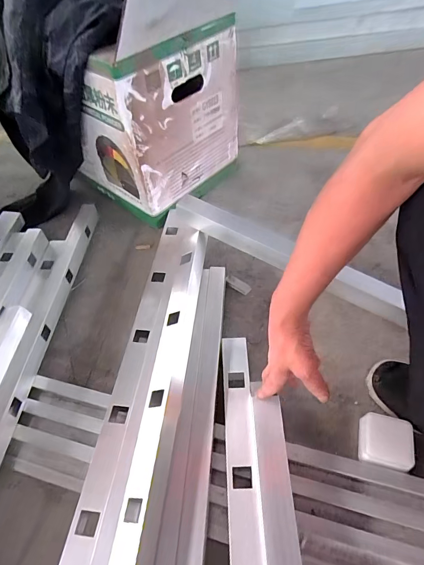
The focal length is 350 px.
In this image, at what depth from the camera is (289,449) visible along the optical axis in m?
0.503

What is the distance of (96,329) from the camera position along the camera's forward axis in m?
0.680

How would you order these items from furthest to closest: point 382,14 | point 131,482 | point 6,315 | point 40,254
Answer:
point 382,14
point 40,254
point 6,315
point 131,482

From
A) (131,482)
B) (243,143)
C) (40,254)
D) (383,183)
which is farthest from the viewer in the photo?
(243,143)

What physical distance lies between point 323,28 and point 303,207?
36.16 inches

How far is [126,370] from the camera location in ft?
1.870

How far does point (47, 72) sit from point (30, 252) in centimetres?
34.4

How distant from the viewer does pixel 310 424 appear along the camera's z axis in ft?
1.766

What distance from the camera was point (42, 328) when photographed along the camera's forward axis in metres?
0.635

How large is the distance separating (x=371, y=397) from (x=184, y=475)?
0.310 m

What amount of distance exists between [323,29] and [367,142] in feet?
4.383

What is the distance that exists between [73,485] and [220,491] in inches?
8.53

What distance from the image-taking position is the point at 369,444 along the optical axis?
18.79 inches

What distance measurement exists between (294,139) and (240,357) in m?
0.739

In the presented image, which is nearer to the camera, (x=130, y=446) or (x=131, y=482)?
(x=131, y=482)

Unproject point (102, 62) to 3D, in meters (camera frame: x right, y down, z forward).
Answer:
(-0.176, -0.356, 0.562)

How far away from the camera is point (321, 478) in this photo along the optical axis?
490mm

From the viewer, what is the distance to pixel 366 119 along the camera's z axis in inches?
43.08

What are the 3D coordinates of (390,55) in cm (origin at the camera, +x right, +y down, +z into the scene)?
(71.7, -91.1, 139.7)

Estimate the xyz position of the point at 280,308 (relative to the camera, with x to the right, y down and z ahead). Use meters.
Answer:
(0.080, 0.030, 0.403)

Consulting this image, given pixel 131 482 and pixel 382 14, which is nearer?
pixel 131 482

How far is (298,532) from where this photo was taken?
448 millimetres

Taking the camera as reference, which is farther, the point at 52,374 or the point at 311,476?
the point at 52,374
